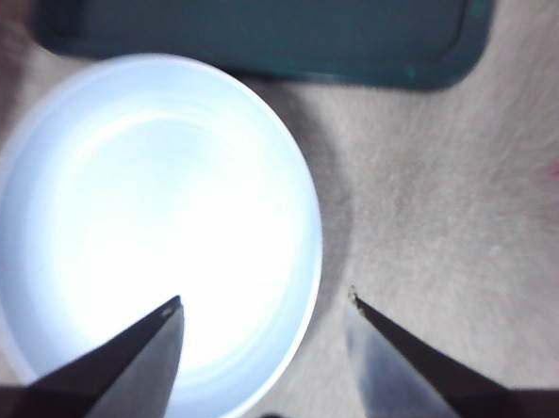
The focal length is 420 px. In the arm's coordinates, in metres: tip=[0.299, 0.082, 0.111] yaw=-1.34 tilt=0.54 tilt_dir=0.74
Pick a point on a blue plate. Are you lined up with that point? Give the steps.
Blue plate: pixel (41, 169)
Where the gripper would land: (320, 299)
Error right in the image ≈ -0.175 m
Error up in the image ≈ 0.077 m
Image right, in the arm's axes = (cos(yaw), sin(yaw)) = (cos(-1.34), sin(-1.34)) = (0.229, -0.973)
Image up, in the arm's axes = (-sin(yaw), cos(yaw)) = (0.973, 0.229)
Move = error right · image right + error up · image up = -0.175 · (0.229, -0.973) + 0.077 · (0.973, 0.229) = (0.035, 0.188) m
Goal = tip + move = (0.299, 0.082) + (0.035, 0.188) = (0.334, 0.270) m
Length of the move = √(0.035² + 0.188²) = 0.191 m
Lined up (within 0.02 m)? 0.191 ≥ 0.02, so no
